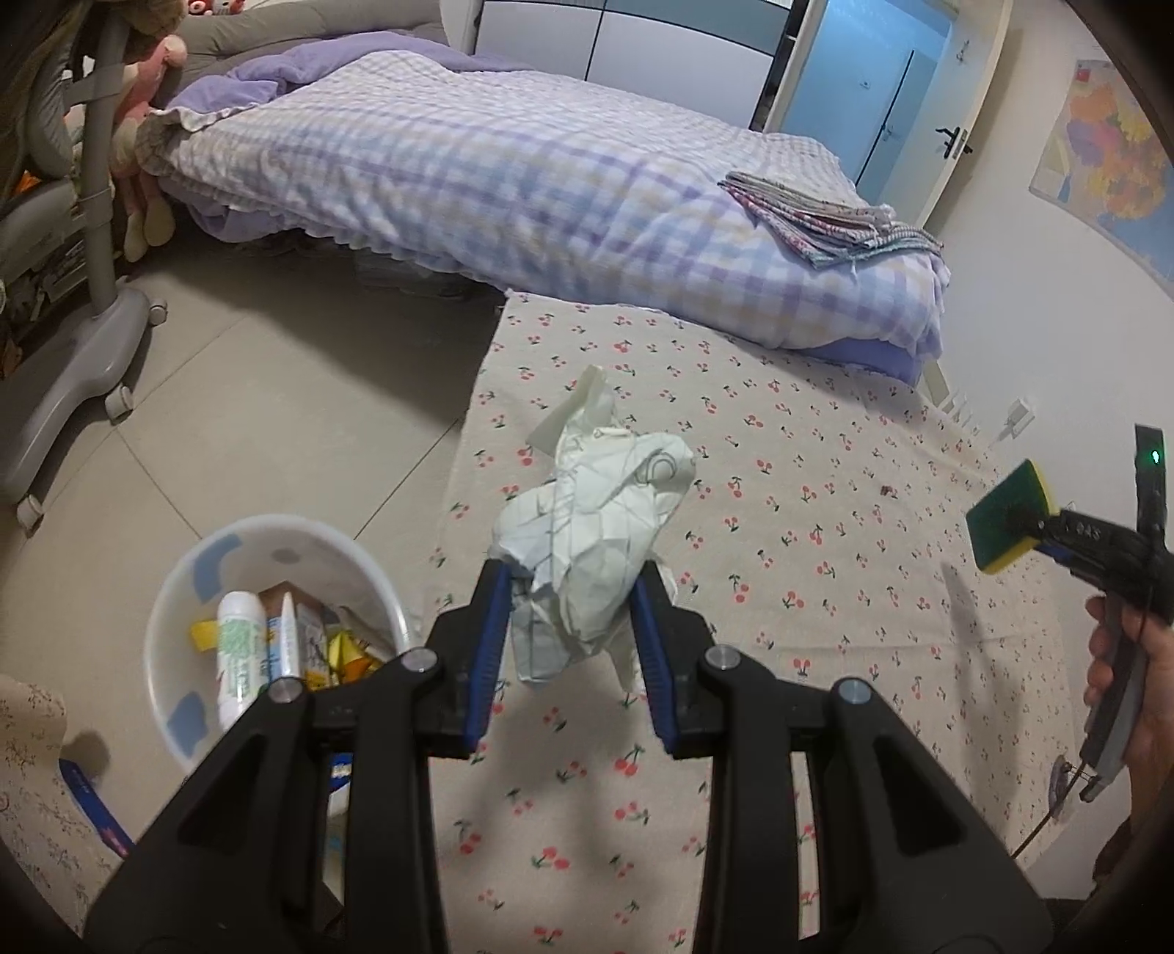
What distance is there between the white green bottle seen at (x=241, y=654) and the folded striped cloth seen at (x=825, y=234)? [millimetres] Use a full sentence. Measured point to point, the white green bottle seen at (x=241, y=654) and the folded striped cloth seen at (x=825, y=234) are 606 millimetres apart.
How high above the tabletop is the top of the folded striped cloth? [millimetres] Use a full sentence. The top of the folded striped cloth is 175 millimetres above the tabletop.
